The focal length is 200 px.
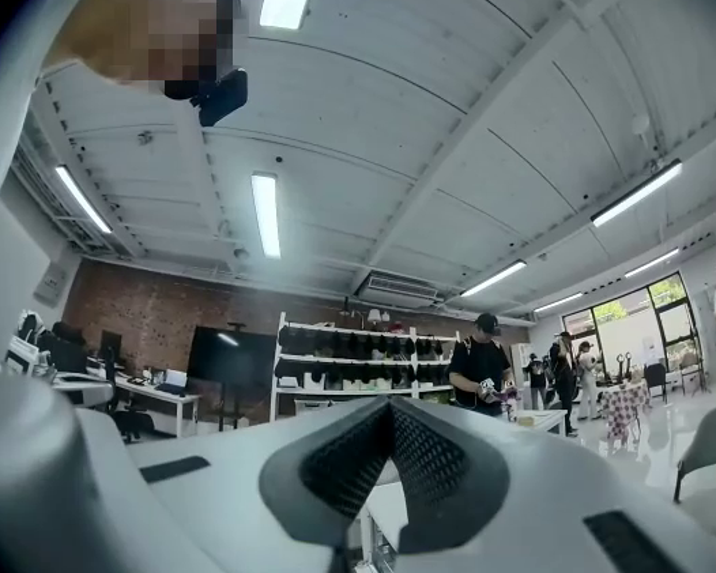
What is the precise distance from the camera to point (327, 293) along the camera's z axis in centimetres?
368.4

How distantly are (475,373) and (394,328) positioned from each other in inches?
69.11

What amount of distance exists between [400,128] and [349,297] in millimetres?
2835

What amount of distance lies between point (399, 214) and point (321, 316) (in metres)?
2.253

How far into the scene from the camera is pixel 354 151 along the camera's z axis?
1.608 metres

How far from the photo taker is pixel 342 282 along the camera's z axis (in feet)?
12.696

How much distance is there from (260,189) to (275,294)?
2.271 m

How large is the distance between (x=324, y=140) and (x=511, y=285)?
390.3 cm

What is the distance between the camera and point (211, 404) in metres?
2.485

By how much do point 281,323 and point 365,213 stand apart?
1774mm

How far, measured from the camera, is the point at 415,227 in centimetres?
240.6

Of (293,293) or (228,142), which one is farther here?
(293,293)

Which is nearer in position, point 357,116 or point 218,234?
point 357,116

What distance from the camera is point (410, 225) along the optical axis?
93.65 inches

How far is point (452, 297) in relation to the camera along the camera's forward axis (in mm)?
3700

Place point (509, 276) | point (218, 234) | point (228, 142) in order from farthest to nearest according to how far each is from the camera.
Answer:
1. point (509, 276)
2. point (218, 234)
3. point (228, 142)

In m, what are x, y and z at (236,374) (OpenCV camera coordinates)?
(-1.628, 1.125, 2.433)

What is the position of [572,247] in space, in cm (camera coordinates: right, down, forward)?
(316.5, -65.7, 207.3)

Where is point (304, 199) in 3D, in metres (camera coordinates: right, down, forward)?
(-0.593, -0.935, 2.151)

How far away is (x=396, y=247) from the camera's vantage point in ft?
9.224

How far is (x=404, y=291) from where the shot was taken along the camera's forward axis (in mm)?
3377

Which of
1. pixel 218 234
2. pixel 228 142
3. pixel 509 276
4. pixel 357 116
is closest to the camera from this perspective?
pixel 357 116

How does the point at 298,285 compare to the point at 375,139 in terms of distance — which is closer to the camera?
the point at 375,139
